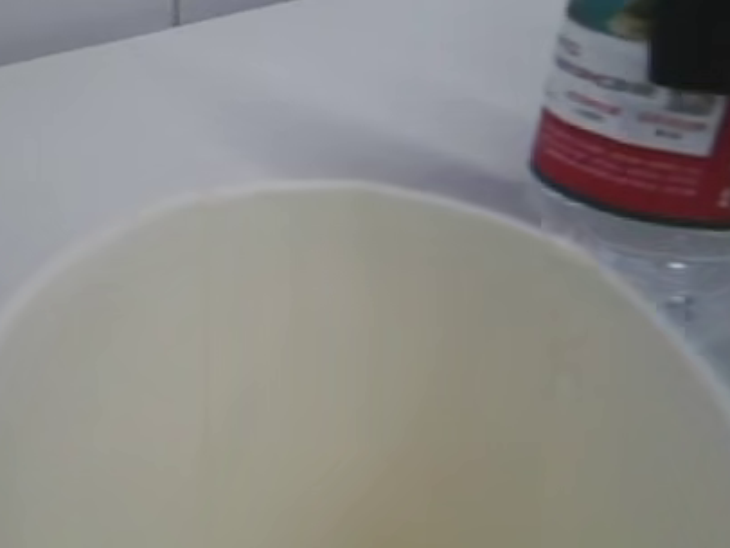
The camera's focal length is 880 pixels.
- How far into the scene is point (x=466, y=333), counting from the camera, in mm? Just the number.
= 106
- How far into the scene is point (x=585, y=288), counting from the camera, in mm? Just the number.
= 96
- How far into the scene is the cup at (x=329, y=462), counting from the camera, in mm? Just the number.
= 118
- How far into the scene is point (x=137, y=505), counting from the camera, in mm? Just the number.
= 102
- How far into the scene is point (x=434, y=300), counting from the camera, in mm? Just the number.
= 106
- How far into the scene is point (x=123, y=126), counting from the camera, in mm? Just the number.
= 314
